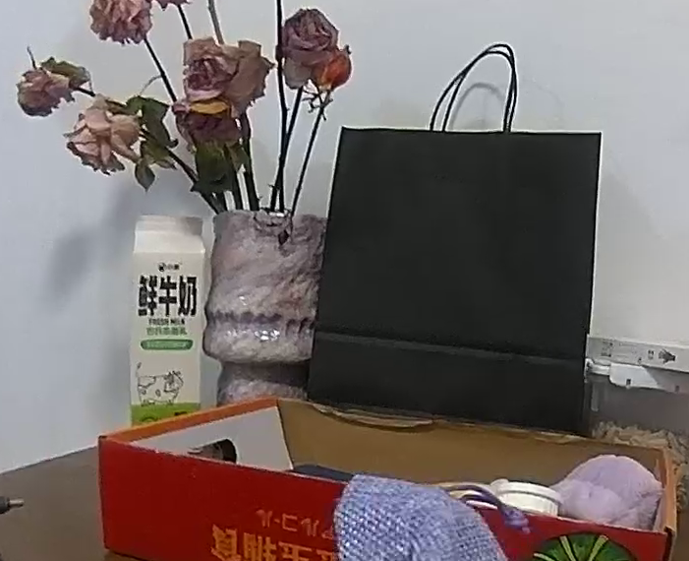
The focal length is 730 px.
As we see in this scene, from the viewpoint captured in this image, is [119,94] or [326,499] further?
[119,94]

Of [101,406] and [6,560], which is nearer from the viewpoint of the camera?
[6,560]

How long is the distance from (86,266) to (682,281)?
73.2 centimetres

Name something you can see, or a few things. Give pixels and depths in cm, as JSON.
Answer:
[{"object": "red box", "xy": [231, 528], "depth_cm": 37.8}]

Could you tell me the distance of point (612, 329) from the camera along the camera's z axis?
700 mm

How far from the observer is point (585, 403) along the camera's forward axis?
1.961ft

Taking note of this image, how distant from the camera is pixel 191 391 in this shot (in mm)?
711

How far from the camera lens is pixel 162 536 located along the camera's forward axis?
399mm

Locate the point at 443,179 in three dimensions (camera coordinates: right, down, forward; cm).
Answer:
(8.8, -9.3, 66.1)

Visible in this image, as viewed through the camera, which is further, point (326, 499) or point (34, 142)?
point (34, 142)

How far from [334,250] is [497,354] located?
183 millimetres

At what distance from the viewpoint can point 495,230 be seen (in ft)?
2.08

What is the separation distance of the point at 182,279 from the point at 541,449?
38.1 centimetres

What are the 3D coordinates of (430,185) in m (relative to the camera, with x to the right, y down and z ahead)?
(0.077, -0.088, 0.665)

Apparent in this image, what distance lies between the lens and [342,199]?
0.70 m

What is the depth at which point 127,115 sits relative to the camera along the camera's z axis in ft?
2.24

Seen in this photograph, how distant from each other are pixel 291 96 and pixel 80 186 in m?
0.42

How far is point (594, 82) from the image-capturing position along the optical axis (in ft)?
2.36
